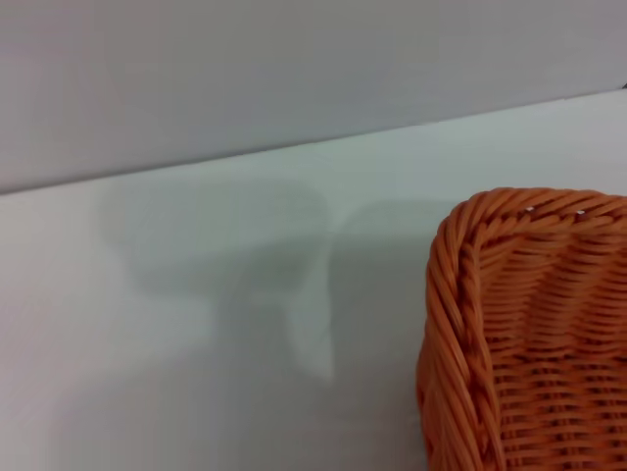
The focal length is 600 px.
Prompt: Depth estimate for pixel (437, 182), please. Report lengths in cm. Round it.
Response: about 41 centimetres

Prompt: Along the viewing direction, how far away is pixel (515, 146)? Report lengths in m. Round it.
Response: about 0.43 metres

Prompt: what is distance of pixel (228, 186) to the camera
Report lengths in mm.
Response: about 394 millimetres

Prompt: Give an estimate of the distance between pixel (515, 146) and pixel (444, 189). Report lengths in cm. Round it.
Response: about 7 centimetres

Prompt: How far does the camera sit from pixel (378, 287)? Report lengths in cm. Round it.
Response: about 38 centimetres

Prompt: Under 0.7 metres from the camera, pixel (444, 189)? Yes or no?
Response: yes

